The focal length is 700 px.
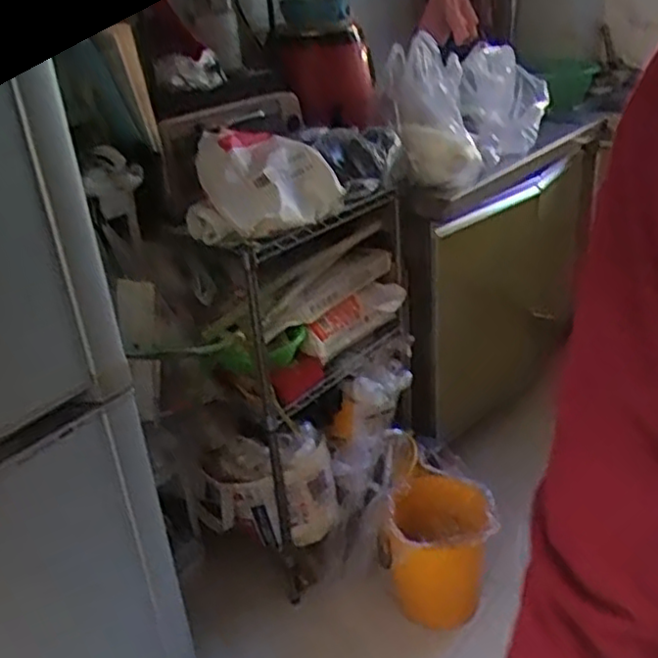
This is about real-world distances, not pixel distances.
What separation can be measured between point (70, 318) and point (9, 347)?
5.7 centimetres

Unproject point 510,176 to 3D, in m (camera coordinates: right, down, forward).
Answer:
(0.376, -0.316, 1.460)

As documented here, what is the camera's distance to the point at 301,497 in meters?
1.394

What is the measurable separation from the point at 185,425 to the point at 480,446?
2.390 ft

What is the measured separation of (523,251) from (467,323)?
0.814 ft

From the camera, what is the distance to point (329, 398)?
4.524ft

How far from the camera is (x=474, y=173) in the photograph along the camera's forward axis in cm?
130.2

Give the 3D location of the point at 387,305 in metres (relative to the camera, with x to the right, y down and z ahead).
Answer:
(0.116, -0.046, 1.400)

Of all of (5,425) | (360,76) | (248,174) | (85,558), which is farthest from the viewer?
(360,76)

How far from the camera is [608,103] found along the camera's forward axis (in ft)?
6.094

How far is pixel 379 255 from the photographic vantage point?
1.395 metres

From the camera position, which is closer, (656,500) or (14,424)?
(656,500)

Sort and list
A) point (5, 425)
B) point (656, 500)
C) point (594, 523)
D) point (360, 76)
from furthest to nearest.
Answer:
1. point (360, 76)
2. point (5, 425)
3. point (594, 523)
4. point (656, 500)

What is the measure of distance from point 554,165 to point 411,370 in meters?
0.550

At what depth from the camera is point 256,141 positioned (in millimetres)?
1083

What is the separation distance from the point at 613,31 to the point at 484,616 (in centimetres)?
146.0

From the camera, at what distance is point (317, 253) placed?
4.515 ft

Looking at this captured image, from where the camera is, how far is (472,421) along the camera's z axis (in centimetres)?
168.7

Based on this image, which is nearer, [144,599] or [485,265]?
[144,599]

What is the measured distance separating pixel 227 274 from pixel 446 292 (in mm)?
488

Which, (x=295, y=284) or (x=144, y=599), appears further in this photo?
(x=295, y=284)

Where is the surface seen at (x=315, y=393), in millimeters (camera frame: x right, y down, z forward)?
(-25, 123, 1350)

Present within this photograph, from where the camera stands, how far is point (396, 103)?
124.4 centimetres
